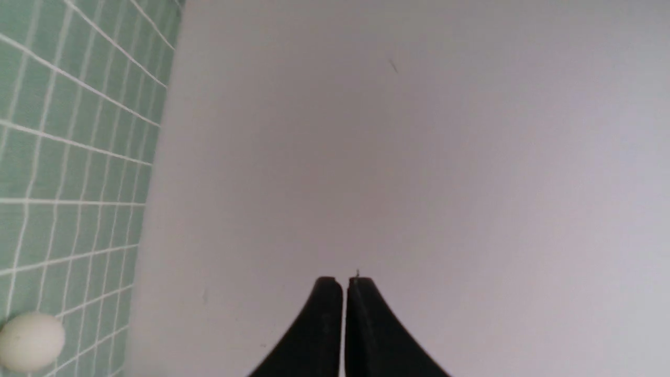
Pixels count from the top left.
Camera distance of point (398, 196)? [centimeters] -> 53.4 centimeters.
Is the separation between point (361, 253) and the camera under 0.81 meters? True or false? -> true
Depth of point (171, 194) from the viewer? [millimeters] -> Close to 571 millimeters.
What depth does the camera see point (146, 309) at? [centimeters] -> Somewhere near 56.8 centimeters.
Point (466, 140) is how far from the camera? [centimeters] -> It's about 53.0 centimeters away.
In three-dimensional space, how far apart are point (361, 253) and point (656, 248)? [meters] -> Approximately 0.329 meters.
